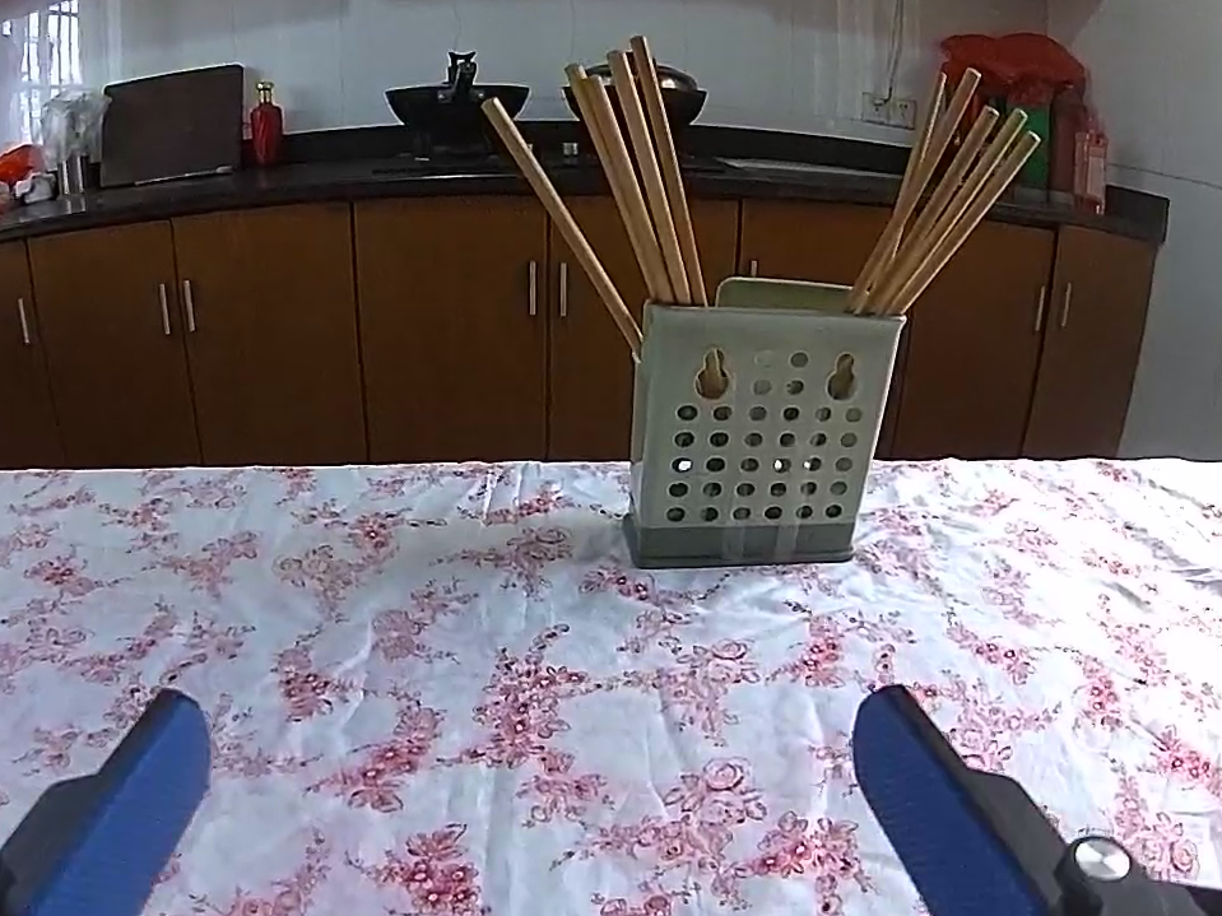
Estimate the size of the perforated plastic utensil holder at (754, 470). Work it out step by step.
Real size: about 15.8 cm
Opposite edges: (755, 564), (773, 280)
Size in the image = sqrt((773 - 755)^2 + (564 - 280)^2) = 285 px
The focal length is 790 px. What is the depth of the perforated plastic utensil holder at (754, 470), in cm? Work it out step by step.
Distance from the camera = focal length * real size / size in the image = 790 * 15.8 / 285 = 43.8 cm
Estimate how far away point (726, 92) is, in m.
1.863
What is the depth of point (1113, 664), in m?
0.319
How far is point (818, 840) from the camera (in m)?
0.249
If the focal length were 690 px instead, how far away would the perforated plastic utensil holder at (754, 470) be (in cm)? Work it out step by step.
Distance from the camera = focal length * real size / size in the image = 690 * 15.8 / 285 = 38.3 cm
